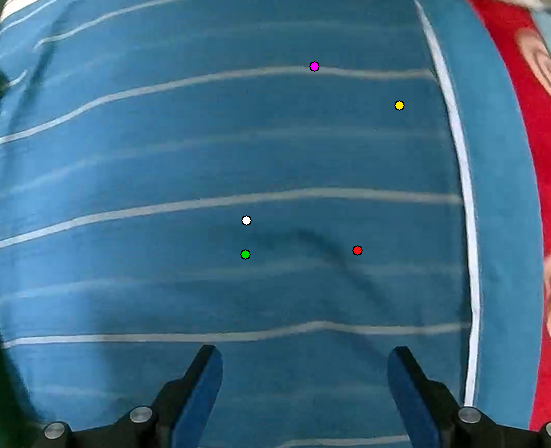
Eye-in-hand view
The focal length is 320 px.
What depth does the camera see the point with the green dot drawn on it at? About 16.5cm.
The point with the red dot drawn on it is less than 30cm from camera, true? Yes.
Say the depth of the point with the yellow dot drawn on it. About 17.0cm.
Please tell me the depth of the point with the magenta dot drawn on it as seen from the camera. About 17.2cm.
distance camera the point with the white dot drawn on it About 16.6cm.
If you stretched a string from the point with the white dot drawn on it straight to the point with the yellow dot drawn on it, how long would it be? About 11.2cm.
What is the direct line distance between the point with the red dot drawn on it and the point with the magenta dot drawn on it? About 11.2cm.
